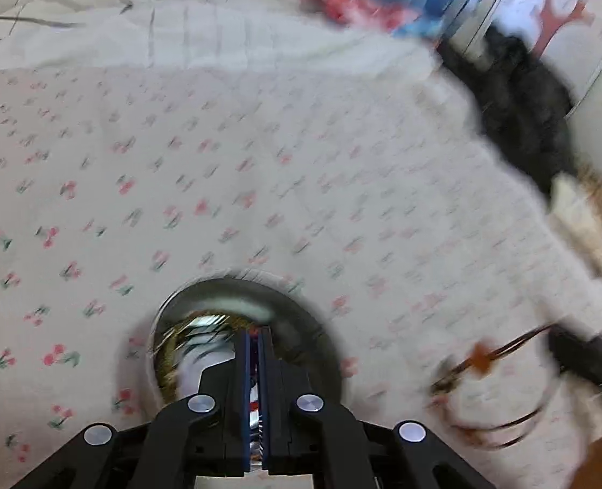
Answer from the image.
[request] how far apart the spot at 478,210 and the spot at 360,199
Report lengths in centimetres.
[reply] 22.9 cm
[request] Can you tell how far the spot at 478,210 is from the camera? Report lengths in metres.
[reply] 0.438 m
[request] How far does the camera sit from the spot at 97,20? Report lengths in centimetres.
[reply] 33.2 cm
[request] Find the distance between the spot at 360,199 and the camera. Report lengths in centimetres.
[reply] 33.1 cm
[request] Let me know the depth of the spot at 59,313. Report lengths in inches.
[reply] 5.7 in
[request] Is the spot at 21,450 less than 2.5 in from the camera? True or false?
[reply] false
